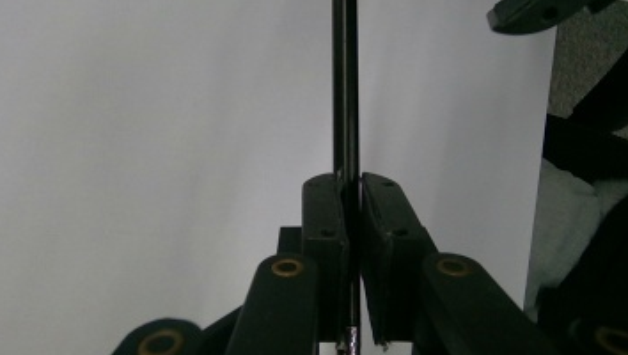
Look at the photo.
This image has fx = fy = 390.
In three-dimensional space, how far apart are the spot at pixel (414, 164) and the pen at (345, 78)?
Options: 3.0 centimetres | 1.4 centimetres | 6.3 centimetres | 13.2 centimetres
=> 13.2 centimetres
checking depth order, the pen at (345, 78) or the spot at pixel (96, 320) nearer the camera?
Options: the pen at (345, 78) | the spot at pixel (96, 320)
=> the pen at (345, 78)
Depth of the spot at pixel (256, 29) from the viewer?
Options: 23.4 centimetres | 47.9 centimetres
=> 23.4 centimetres
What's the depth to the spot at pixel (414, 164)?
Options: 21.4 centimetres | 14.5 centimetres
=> 21.4 centimetres
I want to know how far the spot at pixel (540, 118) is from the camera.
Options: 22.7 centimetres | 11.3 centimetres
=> 22.7 centimetres
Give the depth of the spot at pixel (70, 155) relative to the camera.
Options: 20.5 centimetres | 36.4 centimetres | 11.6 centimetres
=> 20.5 centimetres
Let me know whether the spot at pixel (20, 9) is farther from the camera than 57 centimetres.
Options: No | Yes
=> No
